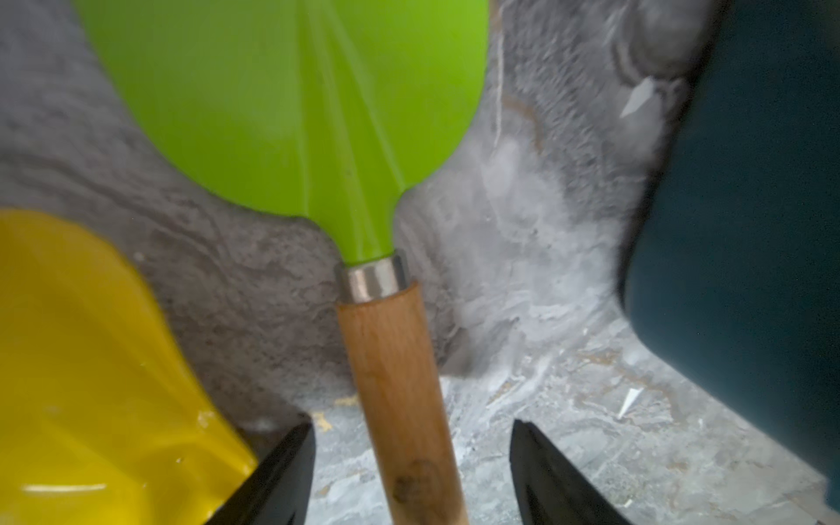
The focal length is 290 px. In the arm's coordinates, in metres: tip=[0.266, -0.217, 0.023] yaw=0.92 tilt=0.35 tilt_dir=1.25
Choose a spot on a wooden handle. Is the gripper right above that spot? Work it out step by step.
Wooden handle: pixel (430, 505)
Going straight down, the gripper lands at: (412, 435)
Offset right in the picture ≈ -0.002 m
Offset up in the picture ≈ 0.001 m
Picture right, in the arm's axes = (cos(yaw), sin(yaw)) = (cos(0.92), sin(0.92)) = (0.606, 0.796)
Picture up, in the arm's axes = (-sin(yaw), cos(yaw)) = (-0.796, 0.606)
Move = offset right * picture right + offset up * picture up = -0.002 * (0.606, 0.796) + 0.001 * (-0.796, 0.606) = (-0.002, -0.001) m
Target = tip + move = (0.266, -0.217) + (-0.002, -0.001) = (0.264, -0.218) m
Distance to move = sqrt((-0.002)^2 + (-0.001)^2) = 0.002 m
Lined up (within 0.02 m)? 0.002 < 0.02, so yes
